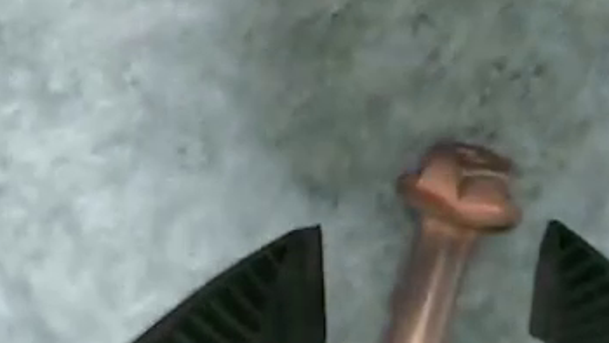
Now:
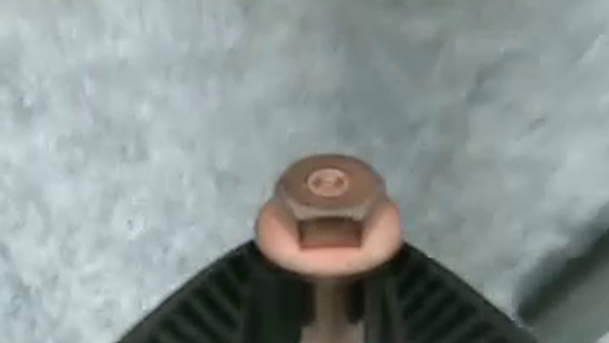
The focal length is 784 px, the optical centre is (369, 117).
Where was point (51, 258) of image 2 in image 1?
[86, 296]
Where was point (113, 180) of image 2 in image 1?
[171, 193]
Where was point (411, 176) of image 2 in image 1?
[577, 192]
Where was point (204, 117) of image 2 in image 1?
[295, 108]
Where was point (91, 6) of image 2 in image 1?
out of view
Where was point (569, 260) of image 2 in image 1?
out of view
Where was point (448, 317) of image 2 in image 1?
on the gripper
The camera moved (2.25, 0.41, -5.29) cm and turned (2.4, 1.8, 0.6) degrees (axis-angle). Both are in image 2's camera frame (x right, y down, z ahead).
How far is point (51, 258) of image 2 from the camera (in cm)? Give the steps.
In image 1: (86, 296)
Lens distortion: small
With the camera's turn undone = (86, 296) rotated by (-2.4, -1.8, -0.6) degrees = (57, 336)
Disparity in y = 336 - 258 = 78 px
Pixels from centre = 336 - 117 = 219 px
Depth = (focal length · move down - pixels from centre · move ahead) / disparity = (784 · 0.41 - 219 · (-5.29)) / 78 = (321.44 - (-1158.51)) / 78 = 1479.95 / 78 = 19.0 cm
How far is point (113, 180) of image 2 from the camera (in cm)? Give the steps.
In image 1: (171, 193)
Lens distortion: small
With the camera's turn undone = (171, 193) rotated by (-2.4, -1.8, -0.6) degrees = (144, 229)
Disparity in y = 229 - 180 = 49 px
Pixels from centre = 229 - 117 = 112 px
Depth = (focal length · move down - pixels from centre · move ahead) / disparity = (784 · 0.41 - 112 · (-5.29)) / 49 = (321.44 - (-592.48)) / 49 = 913.92 / 49 = 18.7 cm
